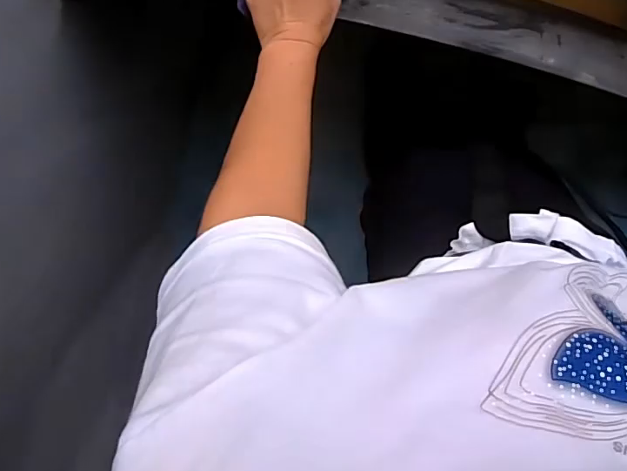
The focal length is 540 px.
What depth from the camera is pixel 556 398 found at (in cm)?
20.9

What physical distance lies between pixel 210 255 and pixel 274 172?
0.363 ft

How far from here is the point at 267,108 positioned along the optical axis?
41.6 centimetres

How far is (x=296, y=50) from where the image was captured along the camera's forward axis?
1.477 feet

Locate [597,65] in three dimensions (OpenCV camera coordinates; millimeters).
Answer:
(329, -197, 540)

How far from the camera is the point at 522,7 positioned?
52.2 centimetres

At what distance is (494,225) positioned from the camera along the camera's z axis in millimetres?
420

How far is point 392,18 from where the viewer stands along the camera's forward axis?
54.8 centimetres

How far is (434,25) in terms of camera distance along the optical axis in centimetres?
54.9

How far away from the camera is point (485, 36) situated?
0.547 metres

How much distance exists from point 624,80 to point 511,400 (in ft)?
1.672

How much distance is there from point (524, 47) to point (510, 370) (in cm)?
44.7

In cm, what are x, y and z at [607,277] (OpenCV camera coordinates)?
(20.1, 3.1, 32.9)

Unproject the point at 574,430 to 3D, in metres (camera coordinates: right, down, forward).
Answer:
(0.107, 0.084, 0.196)

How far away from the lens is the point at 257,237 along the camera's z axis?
29.9cm
